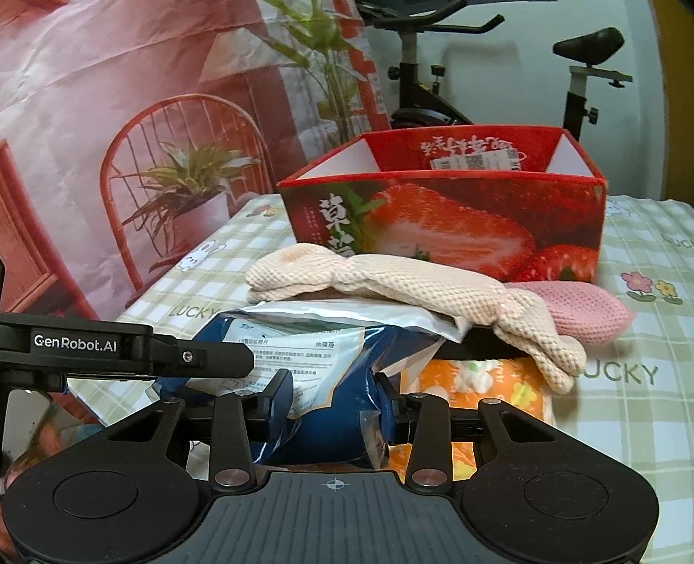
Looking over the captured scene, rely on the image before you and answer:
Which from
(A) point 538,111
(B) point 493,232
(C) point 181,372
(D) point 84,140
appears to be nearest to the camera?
(C) point 181,372

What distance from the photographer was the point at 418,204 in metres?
0.278

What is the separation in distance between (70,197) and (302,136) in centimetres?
60.4

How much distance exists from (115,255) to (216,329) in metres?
0.552

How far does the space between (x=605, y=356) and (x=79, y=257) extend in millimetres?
795

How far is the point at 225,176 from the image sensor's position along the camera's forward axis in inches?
28.18

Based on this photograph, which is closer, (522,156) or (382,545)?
(382,545)

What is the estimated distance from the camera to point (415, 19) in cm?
70.2

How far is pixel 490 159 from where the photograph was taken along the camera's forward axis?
1.378ft

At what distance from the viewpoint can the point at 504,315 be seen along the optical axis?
0.683 ft

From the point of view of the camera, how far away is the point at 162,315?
1.418ft

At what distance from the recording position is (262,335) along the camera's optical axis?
168 millimetres

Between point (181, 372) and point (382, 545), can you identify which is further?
point (181, 372)

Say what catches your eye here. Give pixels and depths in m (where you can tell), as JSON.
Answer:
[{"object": "orange flowery pack", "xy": [482, 382], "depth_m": 0.207}, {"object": "white packet", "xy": [347, 314], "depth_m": 0.164}, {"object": "blue bag", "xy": [329, 391], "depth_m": 0.136}, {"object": "strawberry box", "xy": [460, 220], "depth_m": 0.268}, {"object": "tablecloth", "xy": [638, 391]}]

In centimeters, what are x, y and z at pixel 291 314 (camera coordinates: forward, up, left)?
(17.1, -1.7, 2.8)

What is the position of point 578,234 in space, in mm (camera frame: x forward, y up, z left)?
(220, 40, -185)

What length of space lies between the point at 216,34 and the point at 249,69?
0.422 feet

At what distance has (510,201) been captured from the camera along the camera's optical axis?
0.236 m
